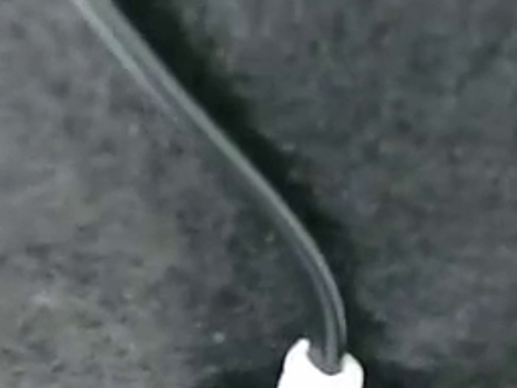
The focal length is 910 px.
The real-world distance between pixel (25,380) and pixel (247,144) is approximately 4.8 cm.
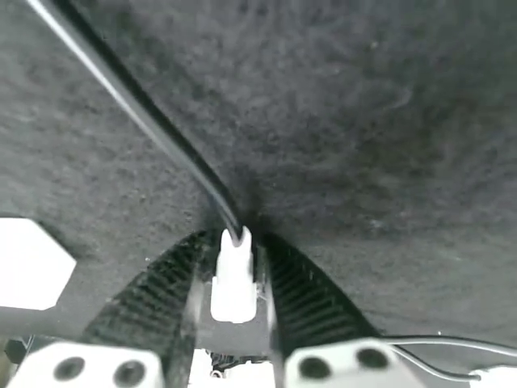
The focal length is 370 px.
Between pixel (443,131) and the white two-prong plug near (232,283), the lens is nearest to pixel (443,131).
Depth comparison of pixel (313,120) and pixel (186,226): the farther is pixel (186,226).
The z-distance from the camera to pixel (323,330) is 8.7 cm.
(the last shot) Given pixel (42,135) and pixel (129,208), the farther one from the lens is pixel (129,208).
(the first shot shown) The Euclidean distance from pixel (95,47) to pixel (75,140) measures 1.1 cm.
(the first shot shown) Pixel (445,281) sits 9.3 cm from the camera.
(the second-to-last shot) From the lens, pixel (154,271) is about 9.5 cm away.
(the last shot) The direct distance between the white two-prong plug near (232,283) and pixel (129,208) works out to 4.0 cm.
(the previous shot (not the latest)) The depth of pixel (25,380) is 11.2 cm.
